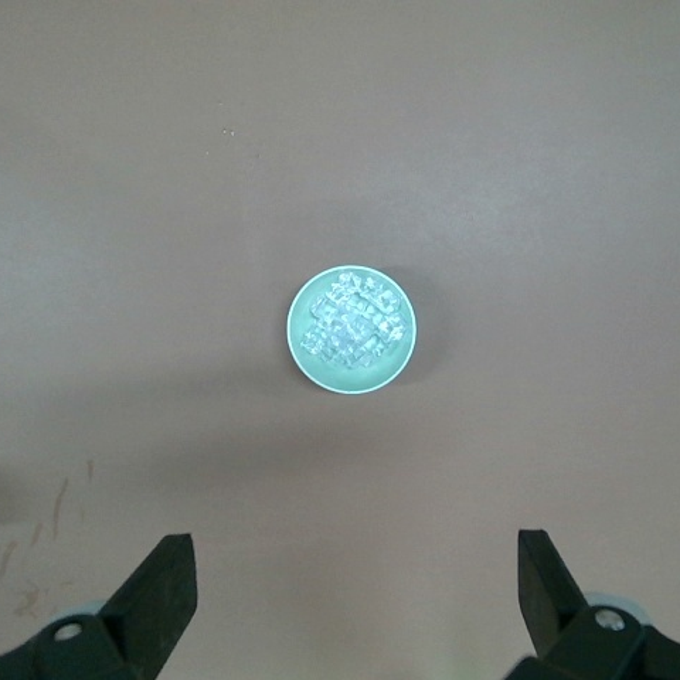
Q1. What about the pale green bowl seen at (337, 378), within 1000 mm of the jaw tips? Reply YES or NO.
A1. YES.

